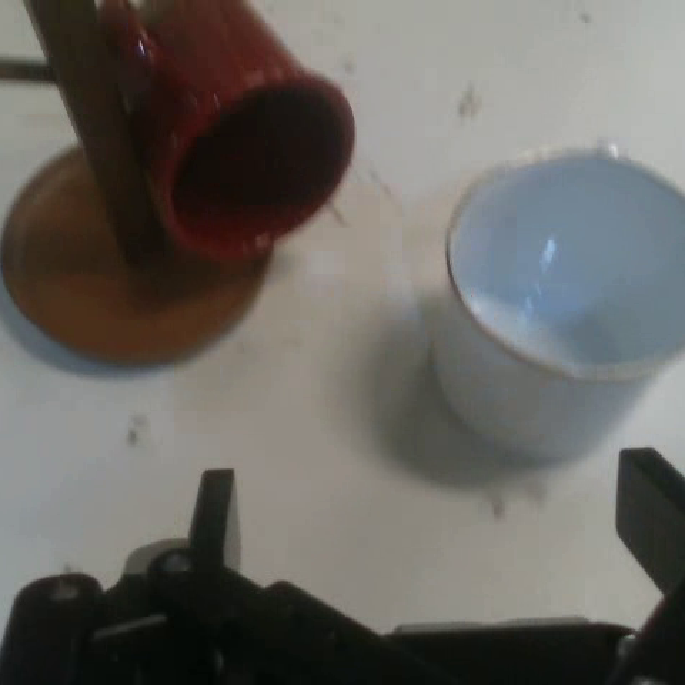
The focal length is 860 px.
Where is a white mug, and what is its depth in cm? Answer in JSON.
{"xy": [572, 307], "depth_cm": 40.9}
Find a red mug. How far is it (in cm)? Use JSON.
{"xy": [237, 141], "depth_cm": 44.4}
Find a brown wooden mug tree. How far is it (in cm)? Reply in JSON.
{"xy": [102, 277], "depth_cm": 45.4}
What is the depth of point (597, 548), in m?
0.385
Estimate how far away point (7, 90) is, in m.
0.541
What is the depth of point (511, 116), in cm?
50.9
